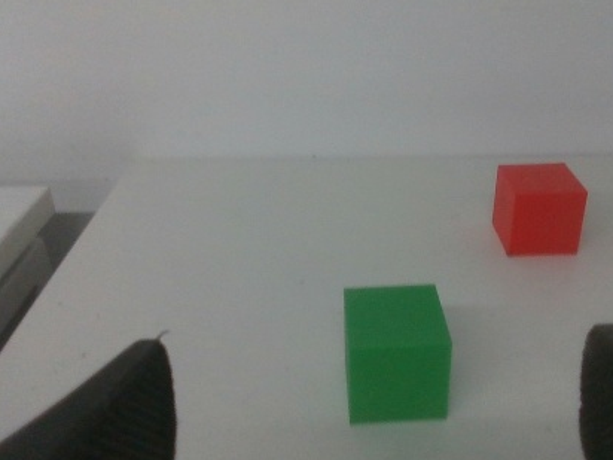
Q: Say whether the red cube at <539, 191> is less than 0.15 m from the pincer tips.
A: no
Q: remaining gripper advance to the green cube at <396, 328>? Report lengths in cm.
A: roughly 19.5 cm
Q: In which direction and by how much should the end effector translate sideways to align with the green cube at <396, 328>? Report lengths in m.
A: 0.017 m right
